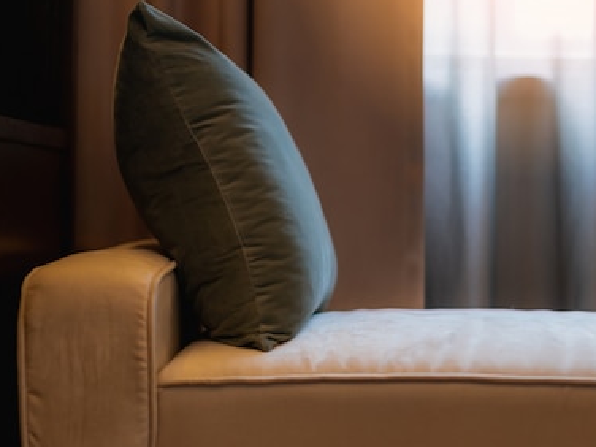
Q1. How far is the bench armrest located at [94, 368] from me, looking through this camera?
A1. 116.2 cm.

Q2. Estimate the camera's range to the dark green throw pillow located at [219, 184].
A2. 124.7 cm.

Q3. How far is the surface at [64, 397] from me, looking through this camera?
A3. 116.3 cm.

Q4. What's the 3D distance the bench armrest located at [94, 368] to the dark green throw pillow located at [219, 184]?
A4. 26.1 cm.

Q5. Camera-to-surface at [114, 297] range?
A5. 117.2 cm.

